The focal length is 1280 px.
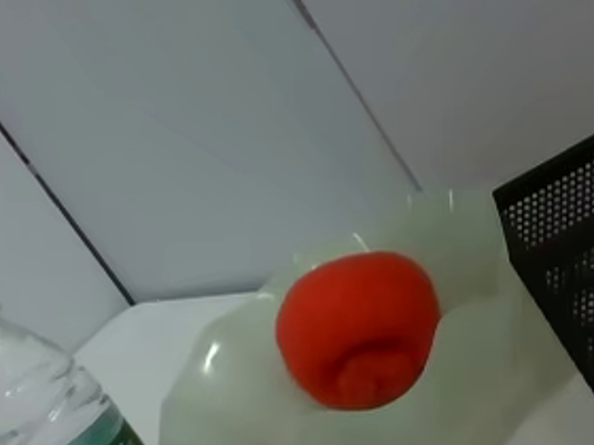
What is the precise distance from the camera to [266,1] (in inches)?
27.93

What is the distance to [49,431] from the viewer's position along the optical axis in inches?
22.76

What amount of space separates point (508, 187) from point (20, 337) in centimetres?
23.6

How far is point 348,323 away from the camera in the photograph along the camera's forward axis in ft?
2.091

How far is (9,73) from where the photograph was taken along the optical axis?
3.160 feet

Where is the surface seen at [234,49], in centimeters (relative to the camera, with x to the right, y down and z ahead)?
(-3.7, -10.3, 75.9)

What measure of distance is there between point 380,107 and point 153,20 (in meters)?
0.174

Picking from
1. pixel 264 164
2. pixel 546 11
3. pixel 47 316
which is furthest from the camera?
pixel 47 316

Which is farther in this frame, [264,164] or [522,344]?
[264,164]

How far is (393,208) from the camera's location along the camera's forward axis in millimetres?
757

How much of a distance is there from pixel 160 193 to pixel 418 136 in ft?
0.948

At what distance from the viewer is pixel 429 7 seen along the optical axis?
629 millimetres

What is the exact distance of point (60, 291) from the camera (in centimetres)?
105.0

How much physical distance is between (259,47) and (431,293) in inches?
7.29

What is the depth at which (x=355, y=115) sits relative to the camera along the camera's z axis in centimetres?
72.5

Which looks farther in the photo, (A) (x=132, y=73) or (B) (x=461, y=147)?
(A) (x=132, y=73)

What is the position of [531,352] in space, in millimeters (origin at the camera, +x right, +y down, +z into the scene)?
(108, 60, 593)

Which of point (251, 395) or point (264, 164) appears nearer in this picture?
point (251, 395)

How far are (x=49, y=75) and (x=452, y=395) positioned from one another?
0.469m

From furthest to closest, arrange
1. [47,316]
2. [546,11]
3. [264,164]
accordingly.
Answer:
[47,316], [264,164], [546,11]

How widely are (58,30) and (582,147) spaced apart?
485 millimetres

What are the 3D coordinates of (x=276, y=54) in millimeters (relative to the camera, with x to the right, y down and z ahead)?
(-12, -97, 736)

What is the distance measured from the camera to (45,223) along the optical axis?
104.5 cm
